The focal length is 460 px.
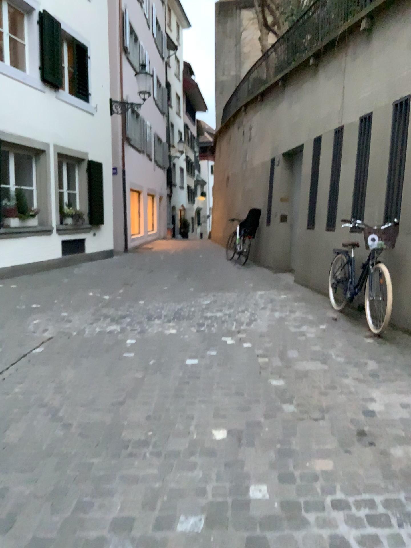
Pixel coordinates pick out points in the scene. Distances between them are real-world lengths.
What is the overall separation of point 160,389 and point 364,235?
279 cm

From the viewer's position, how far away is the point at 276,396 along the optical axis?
129 inches

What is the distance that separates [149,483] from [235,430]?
0.71 metres

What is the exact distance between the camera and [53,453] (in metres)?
2.54

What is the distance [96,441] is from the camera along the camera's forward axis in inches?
105

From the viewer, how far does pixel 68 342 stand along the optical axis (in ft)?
15.7

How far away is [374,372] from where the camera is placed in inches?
146

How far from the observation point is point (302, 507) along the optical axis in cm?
202

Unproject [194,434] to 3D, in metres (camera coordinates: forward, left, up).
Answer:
(2.73, 0.06, -0.99)

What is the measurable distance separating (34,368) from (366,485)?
9.69 feet

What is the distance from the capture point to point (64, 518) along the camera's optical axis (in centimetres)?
198

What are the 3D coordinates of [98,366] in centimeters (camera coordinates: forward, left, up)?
(405, 94, -86)

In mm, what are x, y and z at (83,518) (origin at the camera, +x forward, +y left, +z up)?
(1981, 523, -1079)

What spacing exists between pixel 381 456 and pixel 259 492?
74cm

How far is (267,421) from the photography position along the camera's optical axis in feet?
9.41

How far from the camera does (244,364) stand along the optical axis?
4016 millimetres
